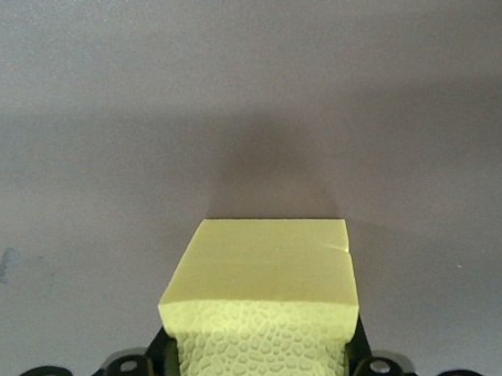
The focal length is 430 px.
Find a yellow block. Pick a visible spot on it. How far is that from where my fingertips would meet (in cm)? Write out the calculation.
Where the fingertips would meet: pixel (265, 343), depth ≈ 16.4 cm
Yellow block: pixel (258, 304), depth ≈ 12.4 cm
Ahead = object depth − fingertip depth = 12.4 − 16.4 = -4.0 cm
Right of the fingertips ≈ 0.1 cm
Down from the fingertips ≈ -2.7 cm
Straight-line distance = √(ahead² + right² + down²) = √((-4.0)² + 0.1² + (-2.7)²) = 4.8 cm
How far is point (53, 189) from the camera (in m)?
0.180
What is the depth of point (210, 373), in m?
0.129
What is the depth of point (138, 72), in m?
0.165
